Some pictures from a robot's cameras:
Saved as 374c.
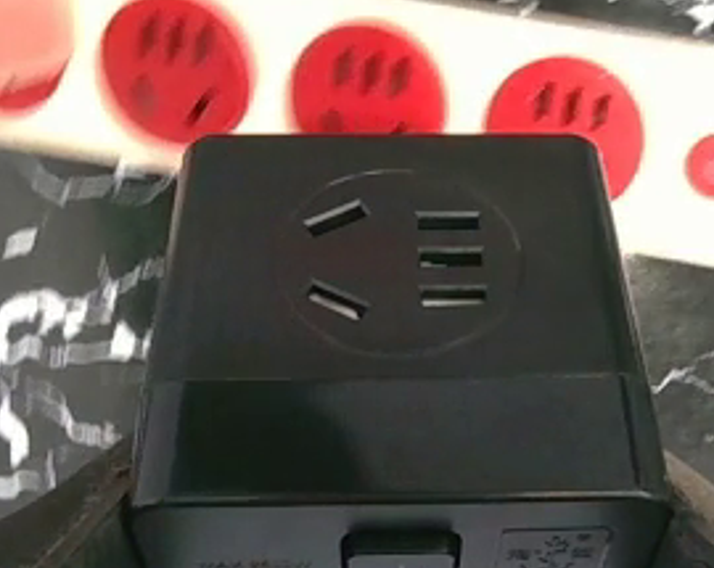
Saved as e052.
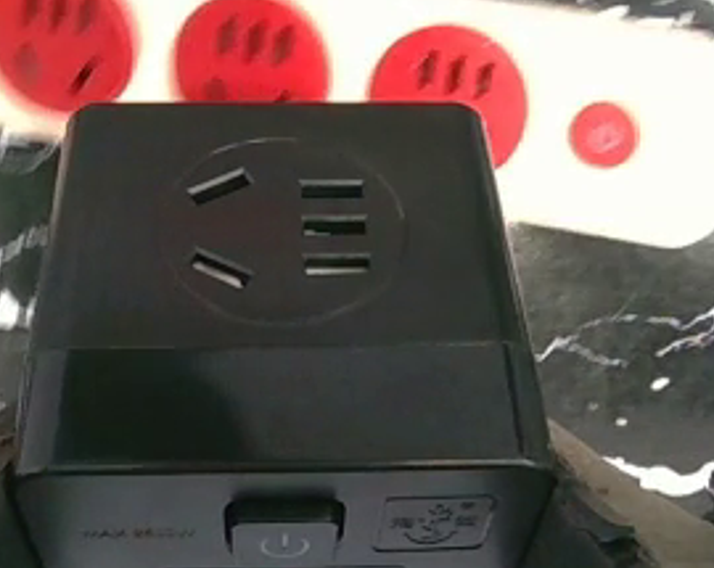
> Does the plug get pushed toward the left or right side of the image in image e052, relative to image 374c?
left
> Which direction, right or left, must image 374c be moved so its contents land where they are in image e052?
left
